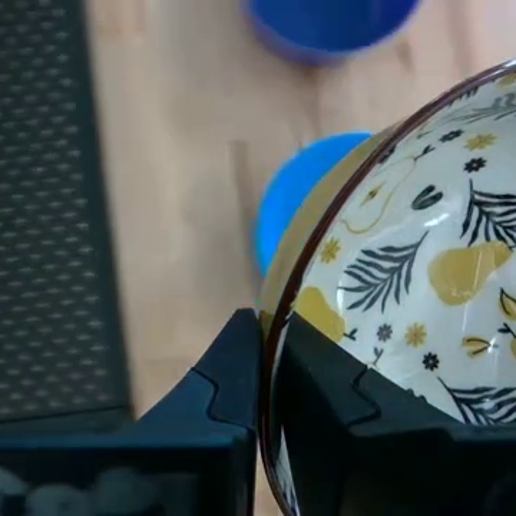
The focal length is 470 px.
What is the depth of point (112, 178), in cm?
30.7
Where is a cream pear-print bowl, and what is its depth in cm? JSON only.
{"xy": [492, 271], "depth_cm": 13.6}
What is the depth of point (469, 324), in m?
0.14
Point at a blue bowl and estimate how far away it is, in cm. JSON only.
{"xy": [313, 29], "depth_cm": 31.5}
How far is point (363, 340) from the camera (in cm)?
13.0
